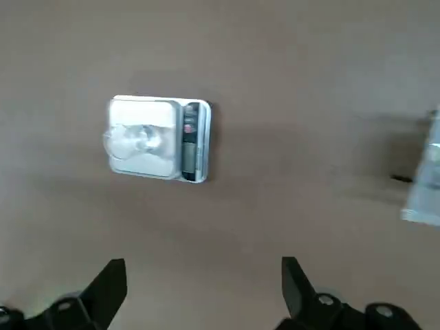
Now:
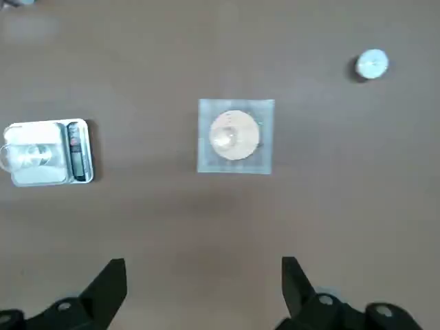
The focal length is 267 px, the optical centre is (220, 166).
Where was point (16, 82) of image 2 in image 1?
[127, 44]
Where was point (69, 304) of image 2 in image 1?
on the gripper
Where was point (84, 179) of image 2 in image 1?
[193, 178]
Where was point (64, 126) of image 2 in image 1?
[181, 106]
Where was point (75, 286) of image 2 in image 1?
[160, 294]
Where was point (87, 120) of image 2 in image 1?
[208, 102]
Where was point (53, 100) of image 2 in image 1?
[168, 71]
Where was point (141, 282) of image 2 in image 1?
[240, 312]
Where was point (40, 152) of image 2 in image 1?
[147, 136]
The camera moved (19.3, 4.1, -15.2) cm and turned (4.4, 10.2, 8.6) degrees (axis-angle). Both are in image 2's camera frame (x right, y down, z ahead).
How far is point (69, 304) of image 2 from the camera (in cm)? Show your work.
Same point in image 1: it moves with the camera, so can't triangulate
Depth ≈ 9.7 cm
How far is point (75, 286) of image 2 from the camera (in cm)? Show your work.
Same point in image 1: (160, 294)
Lens distortion: small
Without the rotation = (160, 294) rotated by (-4.4, -10.2, -8.6) degrees = (128, 340)
Disparity in y = 340 - 286 = 54 px
Pixels from centre = 340 - 166 = 174 px
Depth = (focal length * move down - pixels from centre * move ahead) / disparity = (267 * 4.1 - 174 * (-15.2)) / 54 = (1094.7 - (-2644.8)) / 54 = 3739.5 / 54 = 69.2 cm
